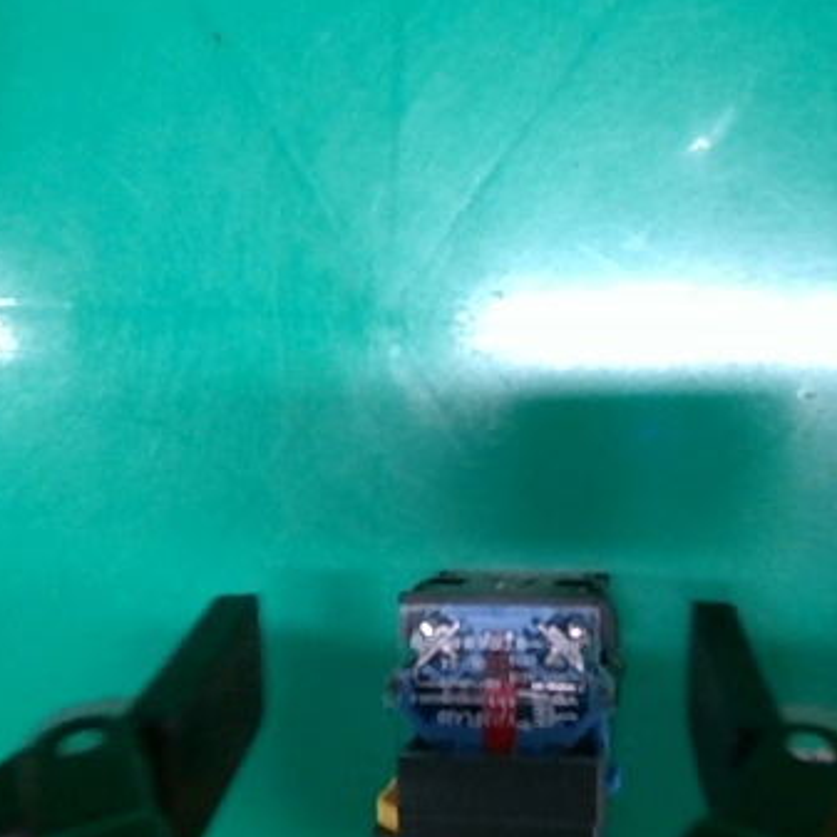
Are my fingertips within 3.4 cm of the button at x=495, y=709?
Yes
